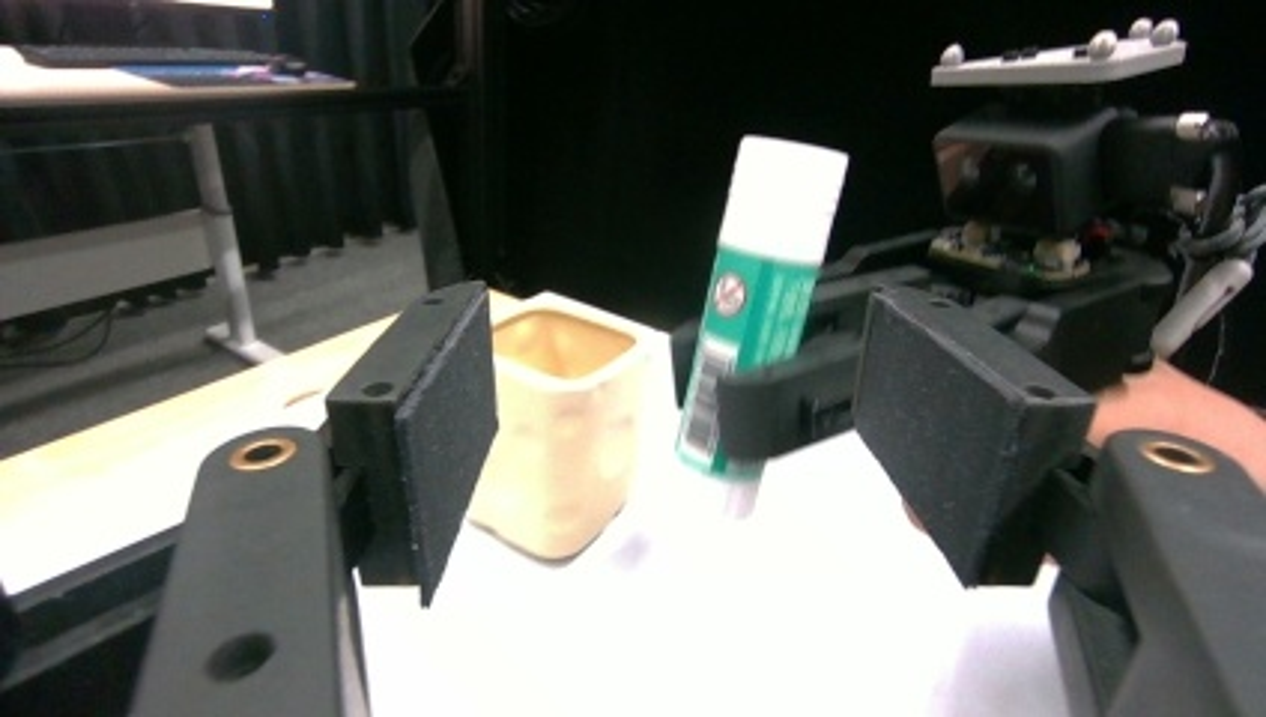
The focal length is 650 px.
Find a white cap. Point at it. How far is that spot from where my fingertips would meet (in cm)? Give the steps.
Where the fingertips would meet: at (661, 330), depth: about 10.8 cm
White cap: at (789, 171), depth: about 15.1 cm
Ahead = object depth - fingertip depth = 15.1 - 10.8 = 4.3 cm
Right of the fingertips: about 3.2 cm
Down from the fingertips: about -3.9 cm
Distance = sqrt(ahead^2 + right^2 + down^2) = sqrt(4.3^2 + 3.2^2 + (-3.9)^2) = 6.6 cm
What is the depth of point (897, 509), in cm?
38.6
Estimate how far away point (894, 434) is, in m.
0.099
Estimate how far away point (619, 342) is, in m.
0.338
